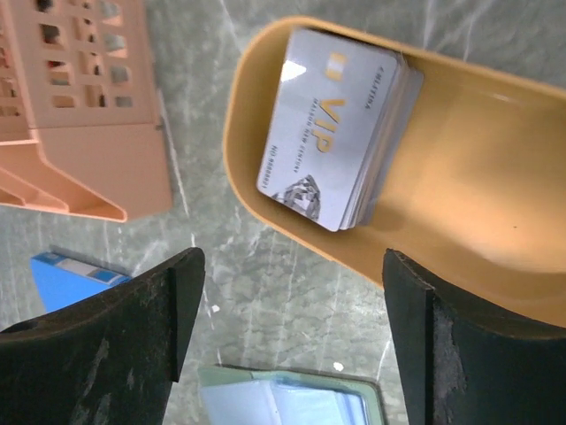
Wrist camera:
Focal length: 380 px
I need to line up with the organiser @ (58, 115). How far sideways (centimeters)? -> left: 14.7 cm
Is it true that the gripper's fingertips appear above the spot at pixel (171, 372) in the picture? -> yes
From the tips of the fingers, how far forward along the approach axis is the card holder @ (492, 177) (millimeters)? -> 47 mm
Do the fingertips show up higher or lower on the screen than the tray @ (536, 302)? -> higher
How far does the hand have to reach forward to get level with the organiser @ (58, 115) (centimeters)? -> 11.1 cm
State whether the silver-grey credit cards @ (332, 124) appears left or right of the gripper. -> right
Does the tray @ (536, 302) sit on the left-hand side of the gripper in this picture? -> no
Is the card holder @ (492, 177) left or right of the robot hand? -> right
